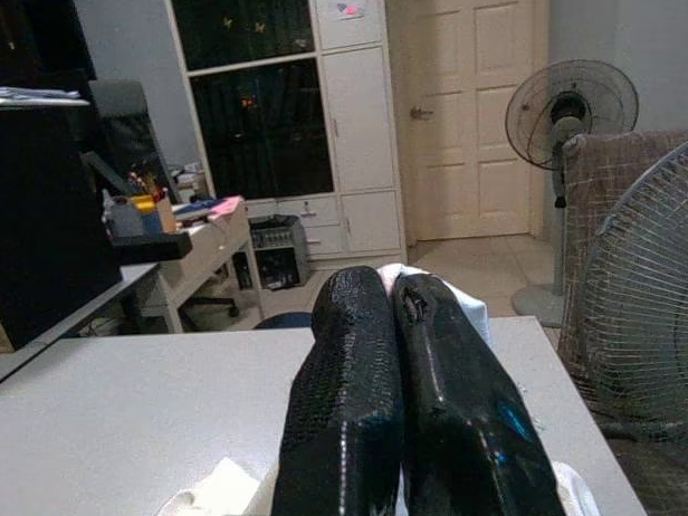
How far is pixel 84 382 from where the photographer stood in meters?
0.570

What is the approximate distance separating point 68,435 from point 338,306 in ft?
1.715

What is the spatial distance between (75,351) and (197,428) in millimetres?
310

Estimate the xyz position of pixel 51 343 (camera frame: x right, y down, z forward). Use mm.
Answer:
(-442, 129, 681)

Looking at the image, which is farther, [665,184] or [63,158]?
[63,158]

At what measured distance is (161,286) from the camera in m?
0.958

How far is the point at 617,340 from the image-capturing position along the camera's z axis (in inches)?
23.18

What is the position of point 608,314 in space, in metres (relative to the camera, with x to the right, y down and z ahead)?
(0.345, 0.074, 0.584)

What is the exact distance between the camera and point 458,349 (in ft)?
0.216

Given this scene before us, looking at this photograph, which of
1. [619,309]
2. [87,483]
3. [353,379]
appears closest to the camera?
[353,379]

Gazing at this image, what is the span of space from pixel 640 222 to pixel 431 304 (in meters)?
0.576

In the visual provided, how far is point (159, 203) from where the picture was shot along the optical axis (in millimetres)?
1036

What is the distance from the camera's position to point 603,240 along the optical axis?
54.8 centimetres

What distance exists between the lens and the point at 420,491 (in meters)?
0.064

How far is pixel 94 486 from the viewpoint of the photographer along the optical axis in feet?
1.318

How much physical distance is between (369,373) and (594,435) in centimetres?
41.6

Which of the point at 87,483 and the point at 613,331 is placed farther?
the point at 613,331

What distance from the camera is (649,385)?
0.582 m

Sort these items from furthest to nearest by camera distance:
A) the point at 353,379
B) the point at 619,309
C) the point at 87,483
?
the point at 619,309 > the point at 87,483 > the point at 353,379

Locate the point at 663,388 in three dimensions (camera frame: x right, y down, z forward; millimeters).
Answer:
(414, 168, 577)

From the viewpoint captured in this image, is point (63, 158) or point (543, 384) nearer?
point (543, 384)

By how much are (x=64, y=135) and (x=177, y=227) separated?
0.360 meters

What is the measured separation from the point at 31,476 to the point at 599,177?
82.5cm
